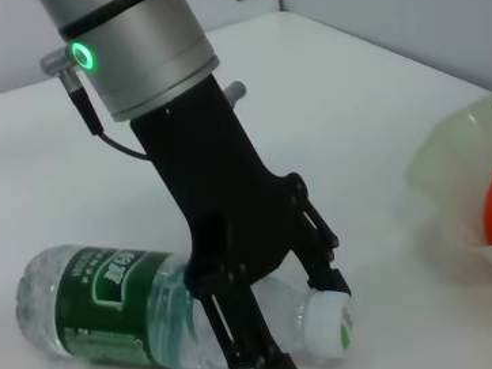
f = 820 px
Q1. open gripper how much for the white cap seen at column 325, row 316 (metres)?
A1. I'd put it at 0.024 metres.

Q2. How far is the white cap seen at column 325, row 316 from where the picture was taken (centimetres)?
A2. Depth: 40.6 centimetres.

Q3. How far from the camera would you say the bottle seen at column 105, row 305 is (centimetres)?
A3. Looks like 42.1 centimetres.

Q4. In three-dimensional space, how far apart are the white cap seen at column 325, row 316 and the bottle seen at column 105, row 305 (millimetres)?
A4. Around 112 millimetres.

